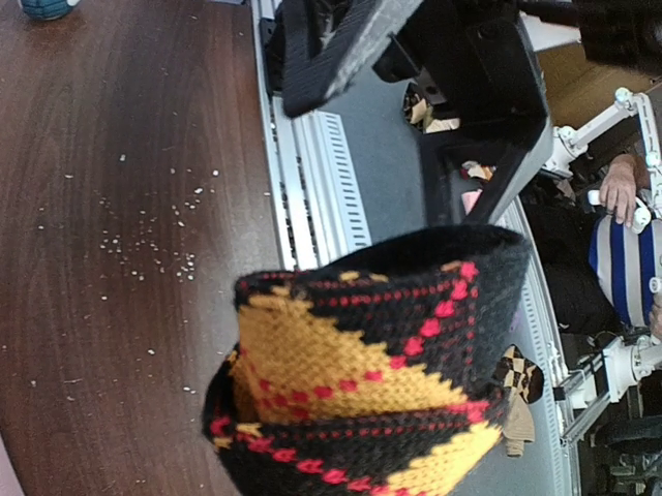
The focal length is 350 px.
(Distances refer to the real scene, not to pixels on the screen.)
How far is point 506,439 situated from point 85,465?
569mm

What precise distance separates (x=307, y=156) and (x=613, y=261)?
822 mm

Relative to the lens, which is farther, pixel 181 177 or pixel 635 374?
pixel 635 374

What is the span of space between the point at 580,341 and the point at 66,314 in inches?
40.21

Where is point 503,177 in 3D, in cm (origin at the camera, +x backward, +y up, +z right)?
(-12.7, 3.3, 6.5)

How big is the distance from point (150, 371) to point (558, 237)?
1031 mm

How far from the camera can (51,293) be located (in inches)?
10.43

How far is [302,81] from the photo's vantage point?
7.8 cm

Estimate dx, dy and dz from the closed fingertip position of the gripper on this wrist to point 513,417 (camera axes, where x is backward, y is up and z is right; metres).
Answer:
(-0.373, -0.199, 0.274)

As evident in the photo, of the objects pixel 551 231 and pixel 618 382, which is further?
pixel 551 231

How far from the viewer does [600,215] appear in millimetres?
867

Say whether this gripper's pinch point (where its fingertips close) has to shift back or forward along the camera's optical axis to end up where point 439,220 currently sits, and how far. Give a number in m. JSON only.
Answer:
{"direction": "forward", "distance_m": 0.047}

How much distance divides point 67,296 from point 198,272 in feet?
0.474

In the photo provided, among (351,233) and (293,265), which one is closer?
(293,265)

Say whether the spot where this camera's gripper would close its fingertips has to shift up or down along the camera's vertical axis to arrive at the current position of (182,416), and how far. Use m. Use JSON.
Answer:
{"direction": "down", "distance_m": 0.102}

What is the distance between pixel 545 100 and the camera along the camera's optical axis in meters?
0.123

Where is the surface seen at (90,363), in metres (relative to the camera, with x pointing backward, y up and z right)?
(-0.267, -0.101, -0.241)

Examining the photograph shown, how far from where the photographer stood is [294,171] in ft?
1.472

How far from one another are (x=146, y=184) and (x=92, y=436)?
0.274m

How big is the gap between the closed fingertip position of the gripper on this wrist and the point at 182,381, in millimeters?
274

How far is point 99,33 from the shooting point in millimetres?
363

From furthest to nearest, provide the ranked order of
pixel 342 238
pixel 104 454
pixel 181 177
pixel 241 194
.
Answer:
pixel 342 238, pixel 241 194, pixel 181 177, pixel 104 454

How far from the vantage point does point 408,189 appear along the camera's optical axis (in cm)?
53.8

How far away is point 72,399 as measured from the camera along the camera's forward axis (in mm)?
247

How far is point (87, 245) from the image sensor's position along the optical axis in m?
0.298

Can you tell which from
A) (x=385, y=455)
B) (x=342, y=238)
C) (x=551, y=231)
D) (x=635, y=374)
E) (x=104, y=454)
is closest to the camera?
(x=385, y=455)

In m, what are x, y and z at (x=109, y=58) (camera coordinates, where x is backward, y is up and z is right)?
(-0.363, 0.284, -0.326)
